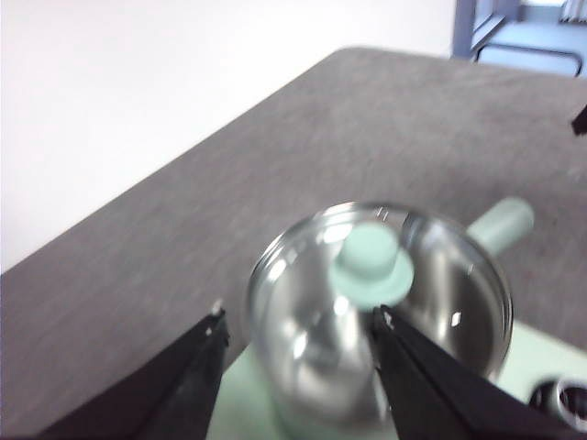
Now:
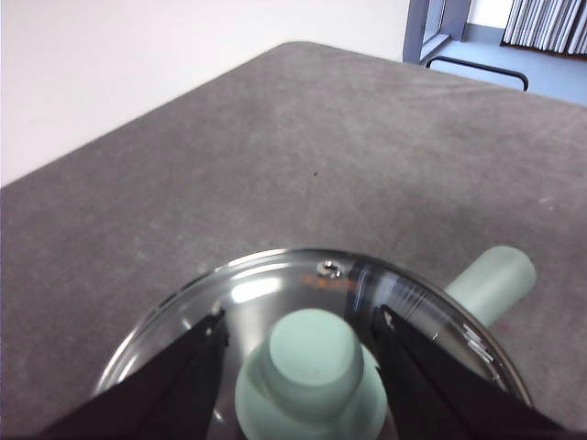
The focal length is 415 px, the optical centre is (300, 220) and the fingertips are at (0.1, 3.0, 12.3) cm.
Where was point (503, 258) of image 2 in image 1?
[509, 207]
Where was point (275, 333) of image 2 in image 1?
[349, 238]
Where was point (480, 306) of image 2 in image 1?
[488, 240]
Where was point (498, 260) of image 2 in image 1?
[505, 210]
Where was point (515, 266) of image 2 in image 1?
[517, 213]
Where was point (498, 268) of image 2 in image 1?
[504, 215]
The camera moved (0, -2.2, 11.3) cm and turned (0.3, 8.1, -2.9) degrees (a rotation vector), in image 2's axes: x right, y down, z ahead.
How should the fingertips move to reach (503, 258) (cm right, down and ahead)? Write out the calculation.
Match in image 1: (509, 207)
Lens distortion: small
Corrected for the turn = (509, 207) rotated by (-0.3, -8.1, 2.9) degrees = (440, 218)
Parallax in x = 440 - 503 = -63 px
Pixels from centre = 440 - 300 = 140 px
Depth = (focal length · move right - pixels from centre · move ahead) / parallax = (415 · 0 - 140 · 11.3) / (-63) = (0 - 1582) / (-63) = -1582 / (-63) = 25.1 cm
Right of the camera = (x - centre x) · depth / focal length = (503 - 300) · 25.1 / 415 = 12.3 cm
Down from the camera = (y - centre y) · depth / focal length = (258 - 220) · 25.1 / 415 = 2.3 cm
From the fingertips = (right, down, depth) - fingertips = (12.3, 2.3, 25.1) - (0.1, 3.0, 12.3) = (12.2, -0.7, 12.8) cm
Between the fingers? no
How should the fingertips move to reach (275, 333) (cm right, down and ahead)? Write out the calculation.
Match in image 1: (349, 238)
Lens distortion: small
Corrected for the turn = (349, 238) rotated by (-0.3, -8.1, 2.9) degrees = (289, 241)
Parallax in y = 241 - 333 = -92 px
Pixels from centre = 241 - 220 = 21 px
Depth = (focal length · move down - pixels from centre · move ahead) / parallax = (415 · (-2.2) - 21 · 11.3) / (-92) = (-913 - 237.3) / (-92) = -1150.3 / (-92) = 12.5 cm
Right of the camera = (x - centre x) · depth / focal length = (275 - 300) · 12.5 / 415 = -0.8 cm
Down from the camera = (y - centre y) · depth / focal length = (333 - 220) · 12.5 / 415 = 3.4 cm
From the fingertips = (right, down, depth) - fingertips = (-0.8, 3.4, 12.5) - (0.1, 3.0, 12.3) = (-0.9, 0.4, 0.2) cm
Between the fingers? yes
